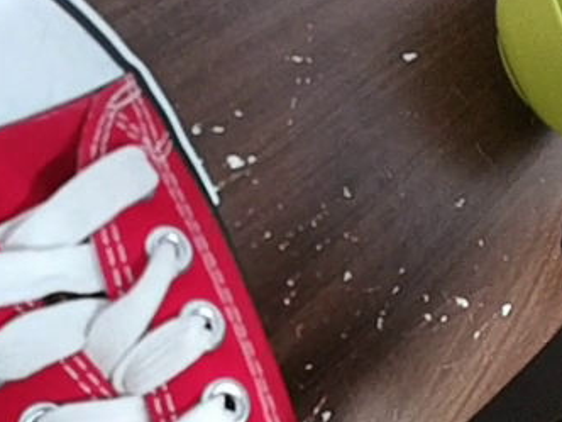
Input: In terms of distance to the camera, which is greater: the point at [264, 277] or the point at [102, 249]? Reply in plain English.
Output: Of the point at [264, 277] and the point at [102, 249], the more distant from the viewpoint is the point at [264, 277].
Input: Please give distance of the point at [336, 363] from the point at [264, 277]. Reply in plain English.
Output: Between the point at [336, 363] and the point at [264, 277], the distance is 39 mm.
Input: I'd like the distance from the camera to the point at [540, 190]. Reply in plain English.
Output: The depth of the point at [540, 190] is 276 mm.
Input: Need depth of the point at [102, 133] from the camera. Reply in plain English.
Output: By my estimate, the point at [102, 133] is 108 mm from the camera.
